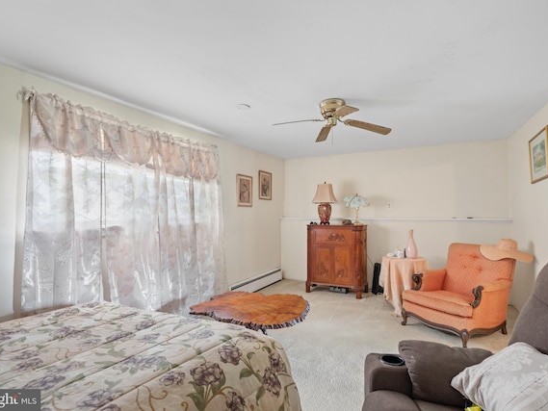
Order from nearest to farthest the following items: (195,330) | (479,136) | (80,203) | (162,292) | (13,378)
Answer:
(13,378)
(195,330)
(80,203)
(162,292)
(479,136)

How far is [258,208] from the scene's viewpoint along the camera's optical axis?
15.4ft

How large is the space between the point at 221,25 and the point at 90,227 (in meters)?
1.84

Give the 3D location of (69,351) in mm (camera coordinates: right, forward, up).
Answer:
(-891, 1295, -640)

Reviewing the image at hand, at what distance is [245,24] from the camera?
1.57 metres

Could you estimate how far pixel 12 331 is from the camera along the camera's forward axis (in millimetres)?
1522

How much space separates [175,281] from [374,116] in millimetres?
2687

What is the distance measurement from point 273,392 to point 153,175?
7.56 feet

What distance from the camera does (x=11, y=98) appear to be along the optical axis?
2031mm

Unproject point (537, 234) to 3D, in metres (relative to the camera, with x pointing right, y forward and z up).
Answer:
(2.67, 2.86, -0.29)

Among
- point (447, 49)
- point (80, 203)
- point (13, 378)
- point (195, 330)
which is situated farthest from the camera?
point (80, 203)

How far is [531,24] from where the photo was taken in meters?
1.52

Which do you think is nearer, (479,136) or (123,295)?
(123,295)

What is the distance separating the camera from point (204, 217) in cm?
347

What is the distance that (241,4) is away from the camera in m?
1.41

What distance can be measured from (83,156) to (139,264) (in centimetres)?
104

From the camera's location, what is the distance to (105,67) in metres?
2.05

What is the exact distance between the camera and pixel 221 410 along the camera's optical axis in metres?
1.06

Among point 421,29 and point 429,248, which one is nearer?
point 421,29

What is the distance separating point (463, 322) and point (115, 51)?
3.49 m

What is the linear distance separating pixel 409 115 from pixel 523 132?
4.85 ft

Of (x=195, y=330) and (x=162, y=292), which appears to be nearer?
(x=195, y=330)

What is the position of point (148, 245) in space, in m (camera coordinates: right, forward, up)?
(-1.19, 2.80, -0.38)
